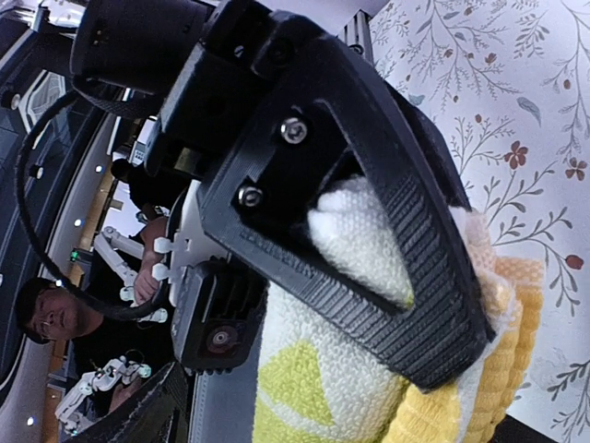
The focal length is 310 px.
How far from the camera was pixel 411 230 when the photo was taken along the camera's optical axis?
5.4 centimetres

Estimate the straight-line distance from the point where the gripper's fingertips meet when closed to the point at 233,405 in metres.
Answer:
0.43

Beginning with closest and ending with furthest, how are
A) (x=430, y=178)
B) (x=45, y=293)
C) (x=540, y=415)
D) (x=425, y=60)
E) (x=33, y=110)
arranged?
1. (x=430, y=178)
2. (x=540, y=415)
3. (x=425, y=60)
4. (x=45, y=293)
5. (x=33, y=110)

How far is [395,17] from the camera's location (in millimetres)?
357

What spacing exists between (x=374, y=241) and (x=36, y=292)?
1.24m

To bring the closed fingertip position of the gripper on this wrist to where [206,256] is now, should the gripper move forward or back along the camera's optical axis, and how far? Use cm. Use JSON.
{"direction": "forward", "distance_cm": 3.9}

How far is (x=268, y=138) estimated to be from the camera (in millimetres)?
77

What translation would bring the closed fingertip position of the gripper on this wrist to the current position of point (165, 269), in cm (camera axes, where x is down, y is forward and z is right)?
(-3.0, 3.7, -6.0)

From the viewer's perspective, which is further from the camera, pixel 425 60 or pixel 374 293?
pixel 425 60

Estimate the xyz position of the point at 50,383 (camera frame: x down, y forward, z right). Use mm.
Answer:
(1871, 2483, -2822)

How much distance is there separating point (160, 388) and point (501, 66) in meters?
0.29

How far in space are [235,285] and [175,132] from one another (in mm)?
68

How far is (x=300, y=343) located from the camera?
2.66 inches

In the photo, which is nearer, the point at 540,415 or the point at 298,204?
the point at 298,204

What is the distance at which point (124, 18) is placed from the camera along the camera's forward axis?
0.11 meters

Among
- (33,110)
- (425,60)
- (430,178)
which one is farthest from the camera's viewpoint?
(33,110)

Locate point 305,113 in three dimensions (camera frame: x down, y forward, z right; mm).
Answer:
(-26, 72, 2)

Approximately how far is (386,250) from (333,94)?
0.04 m

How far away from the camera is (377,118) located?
0.196 feet

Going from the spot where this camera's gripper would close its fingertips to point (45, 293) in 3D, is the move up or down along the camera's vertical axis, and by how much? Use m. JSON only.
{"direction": "down", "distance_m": 0.207}

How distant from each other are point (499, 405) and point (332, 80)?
0.08 metres

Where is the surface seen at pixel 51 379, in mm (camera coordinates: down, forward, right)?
(1837, 2516, -2824)

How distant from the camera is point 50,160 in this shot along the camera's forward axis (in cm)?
308.5

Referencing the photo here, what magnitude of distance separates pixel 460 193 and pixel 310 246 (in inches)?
1.57

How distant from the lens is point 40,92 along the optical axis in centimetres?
223.3

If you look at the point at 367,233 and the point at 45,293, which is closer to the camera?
the point at 367,233

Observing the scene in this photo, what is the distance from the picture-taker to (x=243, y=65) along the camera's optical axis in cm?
7.6
